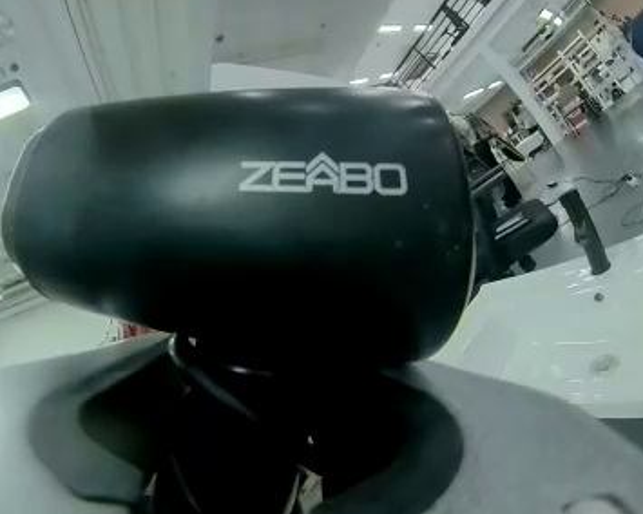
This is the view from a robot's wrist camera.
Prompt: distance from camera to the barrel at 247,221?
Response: Roughly 6.3 cm.

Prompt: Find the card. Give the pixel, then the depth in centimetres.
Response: I'd need a view that shows the card, and this one doesn't.

